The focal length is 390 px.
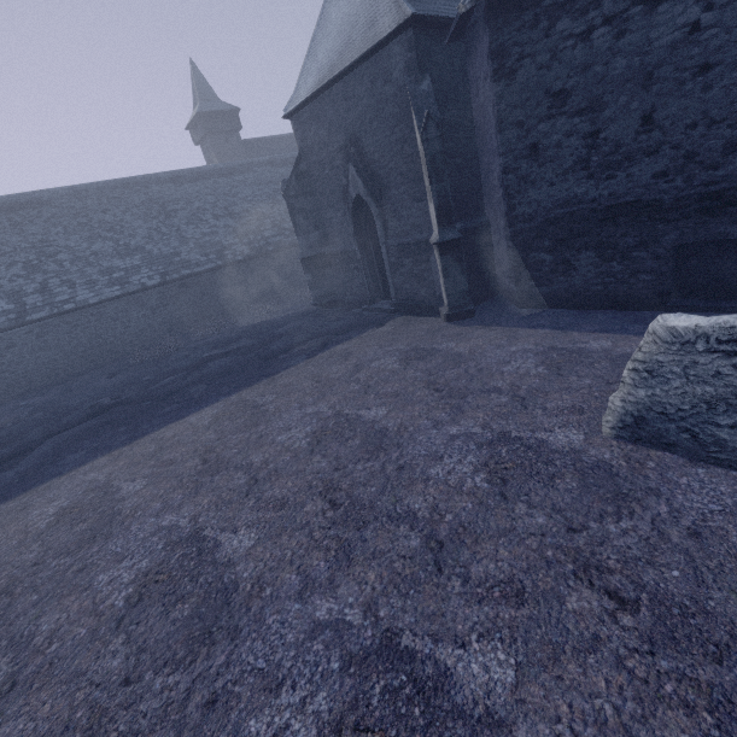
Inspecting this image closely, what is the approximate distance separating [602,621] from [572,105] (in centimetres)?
936

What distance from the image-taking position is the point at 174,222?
22.5 meters

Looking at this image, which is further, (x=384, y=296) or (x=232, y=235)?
(x=232, y=235)

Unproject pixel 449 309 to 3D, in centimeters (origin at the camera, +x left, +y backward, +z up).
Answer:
(-234, -1121, 172)

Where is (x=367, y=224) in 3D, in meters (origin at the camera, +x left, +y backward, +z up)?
(0.05, -14.40, 5.37)

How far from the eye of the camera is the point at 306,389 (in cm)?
947

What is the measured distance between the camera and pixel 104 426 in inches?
417

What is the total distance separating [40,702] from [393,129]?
13361 millimetres

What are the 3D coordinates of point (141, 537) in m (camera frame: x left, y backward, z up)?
(3.38, -5.74, -2.52)

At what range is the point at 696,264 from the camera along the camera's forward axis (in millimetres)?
8044

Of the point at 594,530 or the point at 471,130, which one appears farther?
the point at 471,130

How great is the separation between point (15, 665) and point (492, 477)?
589 cm

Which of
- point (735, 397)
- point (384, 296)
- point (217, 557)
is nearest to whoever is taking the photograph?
point (735, 397)

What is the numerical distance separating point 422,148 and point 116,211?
2016cm

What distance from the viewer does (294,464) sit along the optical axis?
651cm

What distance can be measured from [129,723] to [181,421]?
6.87m

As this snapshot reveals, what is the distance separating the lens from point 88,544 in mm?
5890

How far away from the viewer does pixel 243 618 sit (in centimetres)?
408

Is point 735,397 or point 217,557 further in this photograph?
point 217,557

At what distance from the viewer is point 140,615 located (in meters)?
4.43

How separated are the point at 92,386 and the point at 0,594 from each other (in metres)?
11.6

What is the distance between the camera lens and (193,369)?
45.0 ft

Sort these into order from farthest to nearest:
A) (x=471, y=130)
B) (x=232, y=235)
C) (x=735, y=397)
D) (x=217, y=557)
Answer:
(x=232, y=235), (x=471, y=130), (x=217, y=557), (x=735, y=397)
